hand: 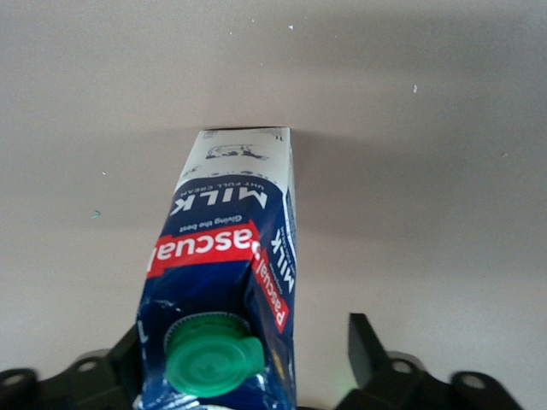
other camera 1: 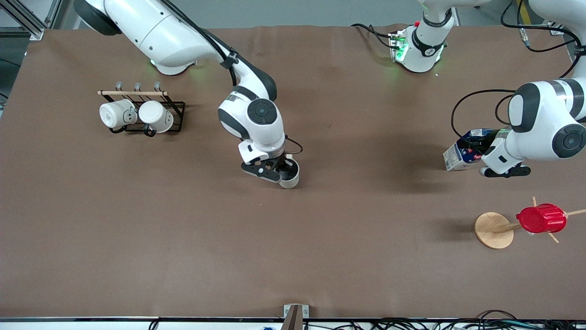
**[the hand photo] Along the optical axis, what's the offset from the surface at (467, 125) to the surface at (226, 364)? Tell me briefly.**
Close to -14.9 centimetres.

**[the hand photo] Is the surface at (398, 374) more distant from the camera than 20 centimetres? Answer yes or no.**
no

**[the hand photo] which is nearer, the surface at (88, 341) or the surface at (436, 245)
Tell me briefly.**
The nearer one is the surface at (436, 245).

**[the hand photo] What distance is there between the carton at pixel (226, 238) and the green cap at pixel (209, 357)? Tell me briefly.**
About 4.2 centimetres.

